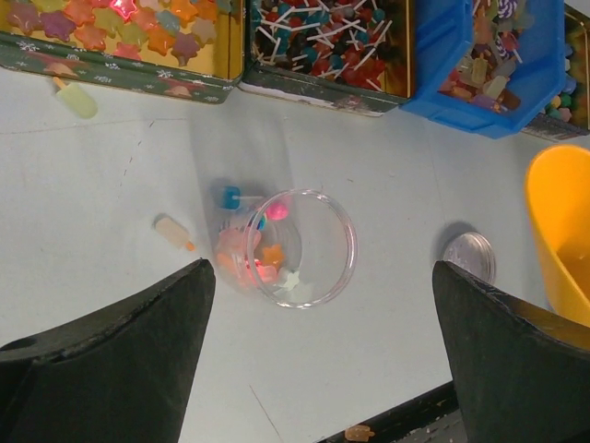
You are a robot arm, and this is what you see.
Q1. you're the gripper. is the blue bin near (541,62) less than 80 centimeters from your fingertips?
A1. yes

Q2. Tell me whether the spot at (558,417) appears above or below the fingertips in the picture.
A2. below

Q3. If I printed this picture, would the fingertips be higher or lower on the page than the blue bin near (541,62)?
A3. lower

